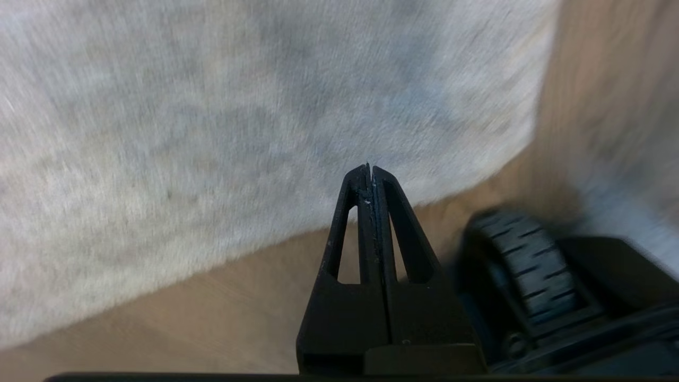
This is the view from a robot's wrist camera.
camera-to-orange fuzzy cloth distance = Not visible
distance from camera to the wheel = 35.1 cm
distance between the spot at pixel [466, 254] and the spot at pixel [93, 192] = 40.1 cm
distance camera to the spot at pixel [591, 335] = 31.6 cm
